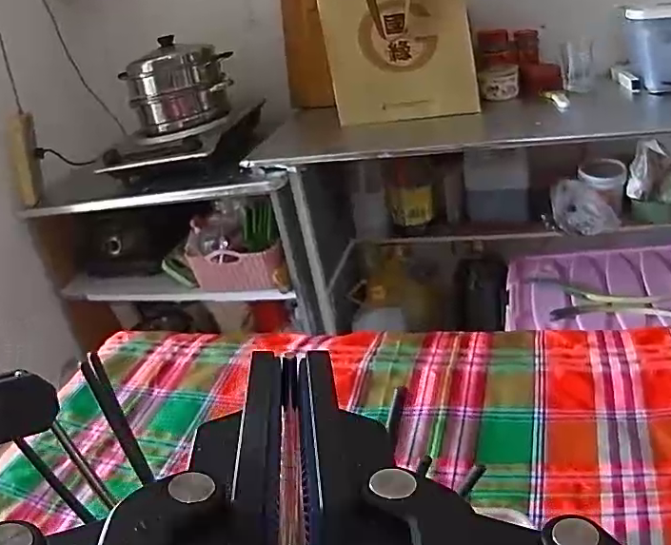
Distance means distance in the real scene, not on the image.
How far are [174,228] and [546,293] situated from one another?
92.7 centimetres

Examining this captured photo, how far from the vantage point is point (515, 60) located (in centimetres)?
128.9

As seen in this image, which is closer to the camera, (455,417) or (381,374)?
(455,417)

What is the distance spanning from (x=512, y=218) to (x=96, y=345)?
3.988 ft

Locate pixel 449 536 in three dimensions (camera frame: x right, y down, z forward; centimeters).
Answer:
(1.5, 3.5, 7.1)

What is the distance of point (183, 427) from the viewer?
51.5cm

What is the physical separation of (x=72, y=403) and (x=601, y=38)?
4.531ft

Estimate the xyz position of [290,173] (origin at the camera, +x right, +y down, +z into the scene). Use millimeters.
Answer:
(-89, -198, 1165)

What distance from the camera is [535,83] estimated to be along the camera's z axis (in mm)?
1271

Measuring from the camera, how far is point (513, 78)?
1.247m

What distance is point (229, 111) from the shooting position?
4.491 feet

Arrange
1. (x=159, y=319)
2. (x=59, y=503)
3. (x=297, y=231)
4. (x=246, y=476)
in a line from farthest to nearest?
(x=159, y=319) > (x=297, y=231) > (x=59, y=503) > (x=246, y=476)

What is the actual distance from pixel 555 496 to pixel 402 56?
3.304 ft

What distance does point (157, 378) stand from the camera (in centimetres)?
58.9

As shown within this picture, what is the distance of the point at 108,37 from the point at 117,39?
0.105 feet

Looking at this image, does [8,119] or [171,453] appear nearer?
[171,453]

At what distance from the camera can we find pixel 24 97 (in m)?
1.325

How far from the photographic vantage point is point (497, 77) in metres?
1.251

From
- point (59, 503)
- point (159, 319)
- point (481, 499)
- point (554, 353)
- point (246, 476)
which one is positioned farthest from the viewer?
point (159, 319)

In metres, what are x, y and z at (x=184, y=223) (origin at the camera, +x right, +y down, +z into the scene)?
(-0.387, -0.122, 1.464)

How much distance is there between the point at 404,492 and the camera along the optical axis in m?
0.080

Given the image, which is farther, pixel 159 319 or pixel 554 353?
pixel 159 319

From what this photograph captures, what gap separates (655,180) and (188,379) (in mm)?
1204
